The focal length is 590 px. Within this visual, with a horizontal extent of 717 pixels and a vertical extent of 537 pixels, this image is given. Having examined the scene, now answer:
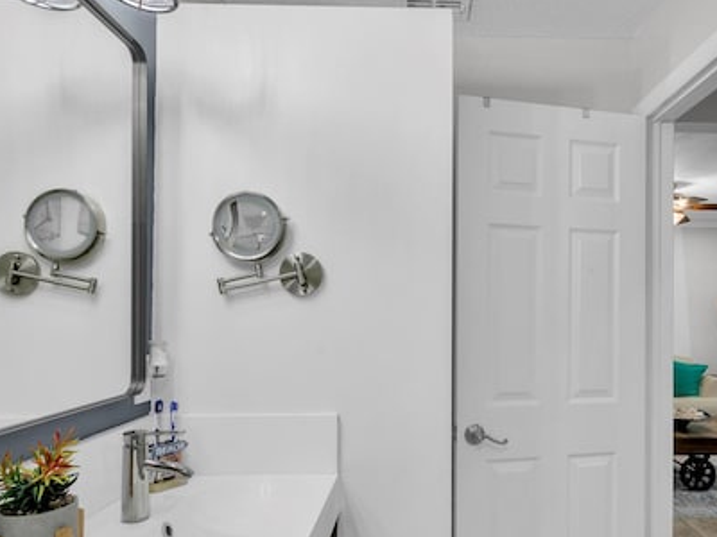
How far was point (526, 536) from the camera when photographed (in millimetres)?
1992

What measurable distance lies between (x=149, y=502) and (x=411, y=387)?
74cm

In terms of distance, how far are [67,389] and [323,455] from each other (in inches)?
27.5

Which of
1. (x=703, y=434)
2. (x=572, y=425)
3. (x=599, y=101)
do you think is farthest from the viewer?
(x=703, y=434)

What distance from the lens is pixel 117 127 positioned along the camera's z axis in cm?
166

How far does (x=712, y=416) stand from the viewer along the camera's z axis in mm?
5192

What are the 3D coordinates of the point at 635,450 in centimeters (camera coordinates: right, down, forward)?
(104, 69, 209)

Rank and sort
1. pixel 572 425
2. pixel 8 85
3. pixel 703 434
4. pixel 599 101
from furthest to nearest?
pixel 703 434, pixel 599 101, pixel 572 425, pixel 8 85

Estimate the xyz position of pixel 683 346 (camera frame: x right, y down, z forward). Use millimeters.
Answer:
(3961, 943, 6749)

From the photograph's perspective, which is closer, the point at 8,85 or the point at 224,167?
the point at 8,85

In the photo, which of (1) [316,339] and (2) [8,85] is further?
(1) [316,339]

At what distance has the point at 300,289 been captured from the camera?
1.78 metres

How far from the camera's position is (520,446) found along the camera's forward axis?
79.7 inches

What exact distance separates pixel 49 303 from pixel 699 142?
3970mm

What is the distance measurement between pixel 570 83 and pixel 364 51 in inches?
43.3

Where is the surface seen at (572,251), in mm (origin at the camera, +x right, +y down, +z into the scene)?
(791, -63, 2114)

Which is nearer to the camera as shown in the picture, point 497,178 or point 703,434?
point 497,178

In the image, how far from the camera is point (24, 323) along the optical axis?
1.26 meters

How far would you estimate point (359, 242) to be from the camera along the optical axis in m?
1.80

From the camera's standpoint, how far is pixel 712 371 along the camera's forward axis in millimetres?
6723

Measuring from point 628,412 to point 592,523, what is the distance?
16.9 inches

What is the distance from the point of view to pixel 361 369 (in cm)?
177

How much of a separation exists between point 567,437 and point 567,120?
1.16 m
